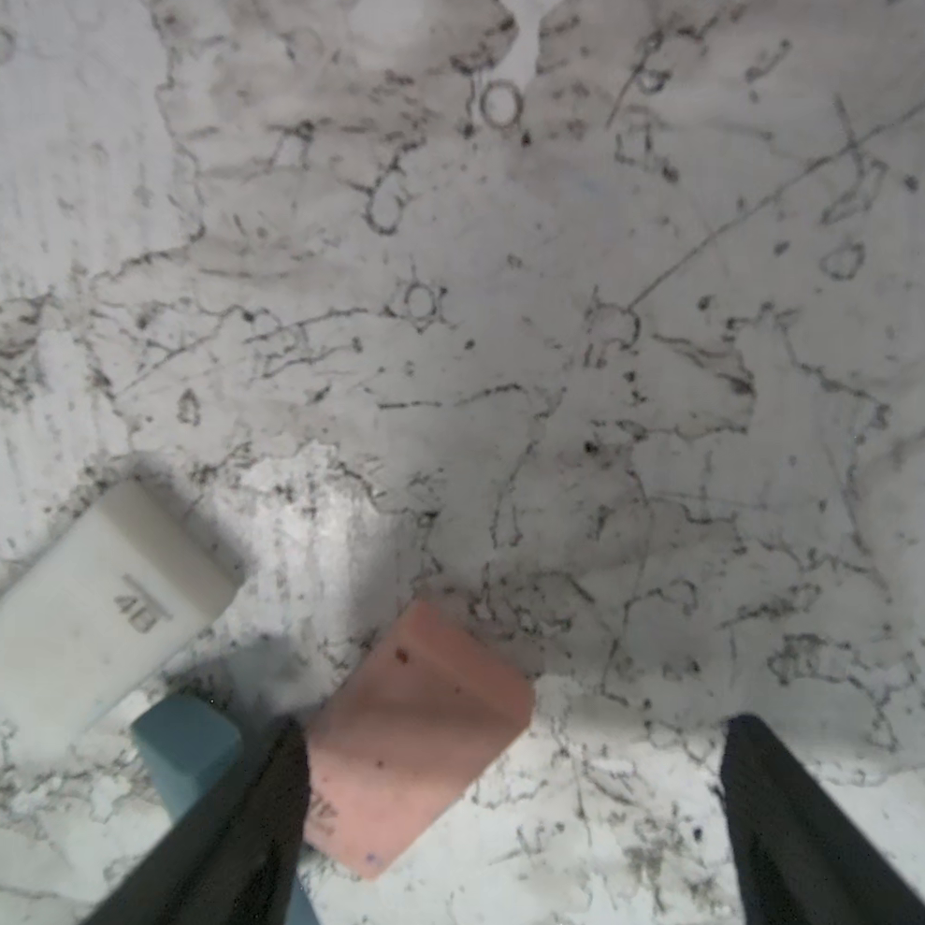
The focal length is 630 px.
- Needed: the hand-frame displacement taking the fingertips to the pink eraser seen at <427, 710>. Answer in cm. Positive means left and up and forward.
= +1.5, +0.3, +0.6
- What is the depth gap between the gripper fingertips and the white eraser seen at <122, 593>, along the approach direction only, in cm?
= 1.3
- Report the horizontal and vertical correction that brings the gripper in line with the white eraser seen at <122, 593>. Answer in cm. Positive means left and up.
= +6.3, +1.9
